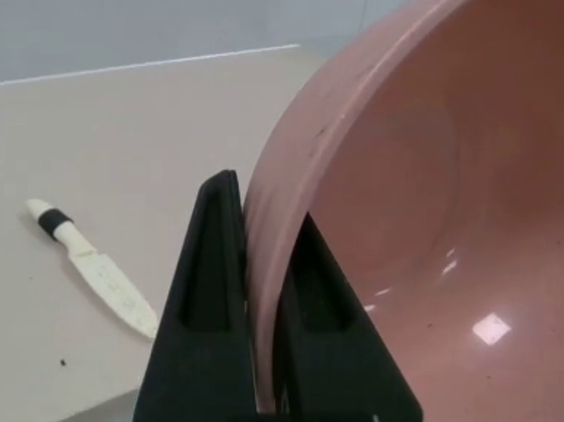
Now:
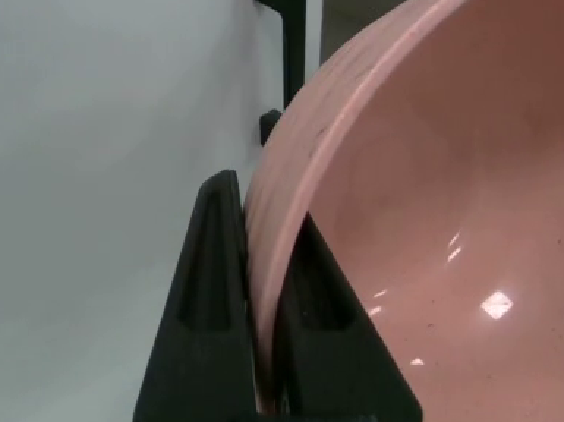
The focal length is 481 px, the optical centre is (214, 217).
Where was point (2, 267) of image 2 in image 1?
out of view
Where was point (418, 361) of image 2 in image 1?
out of view
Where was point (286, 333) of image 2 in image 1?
on the gripper
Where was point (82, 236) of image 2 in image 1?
out of view
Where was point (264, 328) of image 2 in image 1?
on the gripper
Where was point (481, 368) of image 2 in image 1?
out of view
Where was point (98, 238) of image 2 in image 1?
out of view
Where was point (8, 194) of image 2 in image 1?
out of view
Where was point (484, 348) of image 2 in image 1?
out of view
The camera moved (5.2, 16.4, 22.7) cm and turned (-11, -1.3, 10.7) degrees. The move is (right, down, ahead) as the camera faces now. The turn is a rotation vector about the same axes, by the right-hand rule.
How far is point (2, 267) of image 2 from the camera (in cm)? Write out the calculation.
Same point in image 1: out of view, so can't triangulate
Depth by eye ≈ 21.3 cm
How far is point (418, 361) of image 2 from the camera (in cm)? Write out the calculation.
Same point in image 1: out of view, so can't triangulate
Depth by eye ≈ 15.8 cm
